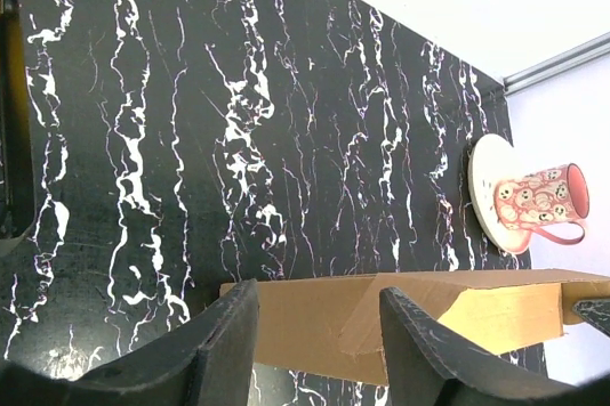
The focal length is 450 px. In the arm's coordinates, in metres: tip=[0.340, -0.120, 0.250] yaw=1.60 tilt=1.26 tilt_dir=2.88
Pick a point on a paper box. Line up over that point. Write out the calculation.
Paper box: at (319, 323)
Where the gripper would land: (105, 329)
Error right in the picture ≈ 0.081 m
Error up in the picture ≈ 0.002 m
Picture right, in the arm's axes = (cos(yaw), sin(yaw)) = (cos(1.60), sin(1.60)) = (-0.029, 1.000)
Picture up, in the arm's axes = (-sin(yaw), cos(yaw)) = (-1.000, -0.029)
Move = error right × picture right + error up × picture up = 0.081 × (-0.029, 1.000) + 0.002 × (-1.000, -0.029) = (-0.004, 0.081) m
Target = tip + move = (0.340, -0.120) + (-0.004, 0.081) = (0.336, -0.039) m
Length of the move = √((-0.004)² + 0.081²) = 0.081 m
Already lined up (within 0.02 m)? 0.081 ≥ 0.02, so no
